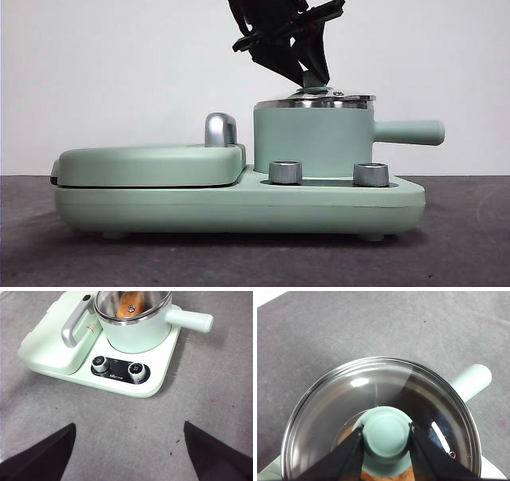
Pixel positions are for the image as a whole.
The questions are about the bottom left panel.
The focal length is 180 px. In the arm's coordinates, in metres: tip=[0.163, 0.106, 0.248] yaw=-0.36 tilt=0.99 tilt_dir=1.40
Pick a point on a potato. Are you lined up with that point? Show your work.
Potato: pixel (129, 304)
Spot straight below the gripper: (166, 476)
Offset right in the image ≈ -0.024 m
Offset up in the image ≈ 0.283 m
Image right, in the arm's axes = (cos(yaw), sin(yaw)) = (cos(-0.36), sin(-0.36)) = (0.936, -0.352)
Image up, in the arm's axes = (-sin(yaw), cos(yaw)) = (0.352, 0.936)
Move = offset right × image right + offset up × image up = -0.024 × (0.936, -0.352) + 0.283 × (0.352, 0.936) = (0.077, 0.273) m
Goal = tip + move = (0.163, 0.106) + (0.077, 0.273) = (0.240, 0.379) m
Distance to move = √(0.077² + 0.273²) = 0.284 m
Lined up (within 0.02 m)? 0.284 ≥ 0.02, so no
